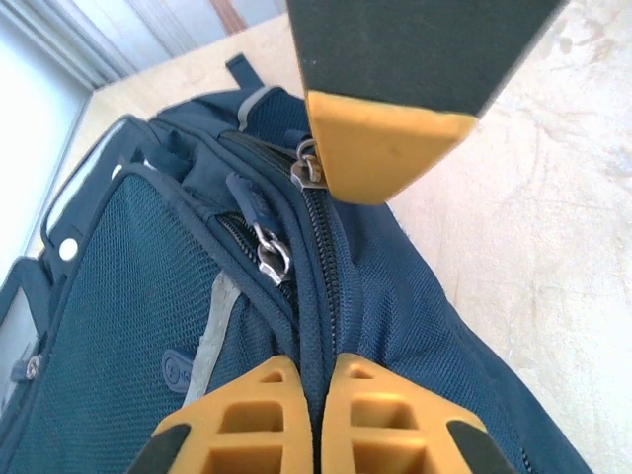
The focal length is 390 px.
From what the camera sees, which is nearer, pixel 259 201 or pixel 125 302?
pixel 259 201

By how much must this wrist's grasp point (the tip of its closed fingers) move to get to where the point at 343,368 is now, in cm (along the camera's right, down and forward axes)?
(0.6, -0.5, -1.1)

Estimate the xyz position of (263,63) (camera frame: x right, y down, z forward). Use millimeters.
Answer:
(-57, -201, 450)

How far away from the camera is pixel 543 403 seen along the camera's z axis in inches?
7.95

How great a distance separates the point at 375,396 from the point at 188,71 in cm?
53.2

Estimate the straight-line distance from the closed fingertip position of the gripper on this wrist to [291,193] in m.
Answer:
0.05

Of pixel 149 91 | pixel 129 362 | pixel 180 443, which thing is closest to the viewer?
pixel 180 443

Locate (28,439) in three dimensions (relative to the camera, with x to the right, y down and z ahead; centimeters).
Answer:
(-15.5, 11.2, 20.8)

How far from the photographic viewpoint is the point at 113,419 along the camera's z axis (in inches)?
6.62

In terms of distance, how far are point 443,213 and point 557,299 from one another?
0.09 metres

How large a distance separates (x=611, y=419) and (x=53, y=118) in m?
0.76

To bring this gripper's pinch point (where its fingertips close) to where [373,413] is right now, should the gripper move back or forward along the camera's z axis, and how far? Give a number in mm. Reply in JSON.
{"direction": "back", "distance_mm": 21}

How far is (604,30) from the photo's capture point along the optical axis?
0.29 meters

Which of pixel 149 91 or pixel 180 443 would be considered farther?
pixel 149 91

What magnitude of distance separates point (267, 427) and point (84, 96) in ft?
2.48

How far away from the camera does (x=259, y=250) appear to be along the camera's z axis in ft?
0.36

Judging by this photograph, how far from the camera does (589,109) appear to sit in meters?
0.27

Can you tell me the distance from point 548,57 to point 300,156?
29.2 centimetres

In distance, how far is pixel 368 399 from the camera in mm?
71

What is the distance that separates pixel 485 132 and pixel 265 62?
0.27 m

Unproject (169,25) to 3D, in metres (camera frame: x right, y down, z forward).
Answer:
(-0.211, -0.310, 0.564)

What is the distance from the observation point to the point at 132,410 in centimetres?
16.0

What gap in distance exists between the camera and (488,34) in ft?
0.21

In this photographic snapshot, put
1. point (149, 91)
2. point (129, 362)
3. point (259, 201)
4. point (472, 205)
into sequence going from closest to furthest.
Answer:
point (259, 201) < point (129, 362) < point (472, 205) < point (149, 91)

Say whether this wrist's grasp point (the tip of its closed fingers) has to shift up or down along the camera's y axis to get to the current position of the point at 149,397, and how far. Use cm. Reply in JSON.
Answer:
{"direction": "down", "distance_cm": 3.2}

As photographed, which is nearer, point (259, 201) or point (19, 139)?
point (259, 201)

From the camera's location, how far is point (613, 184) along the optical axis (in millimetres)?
240
